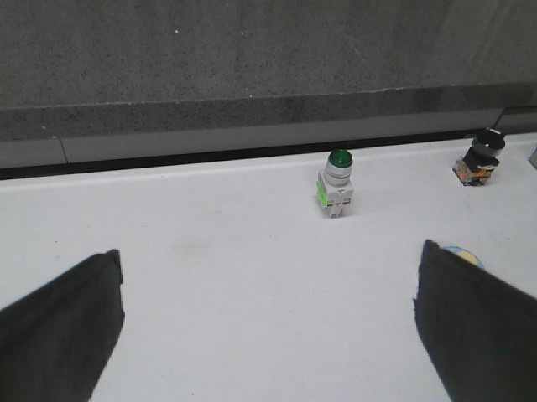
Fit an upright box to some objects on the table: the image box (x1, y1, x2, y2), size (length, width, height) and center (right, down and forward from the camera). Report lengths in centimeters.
1. gray object: [317, 149, 353, 218]; [3.3, 3.0, 8.1]; [7.1, -1.5, 44.8] cm

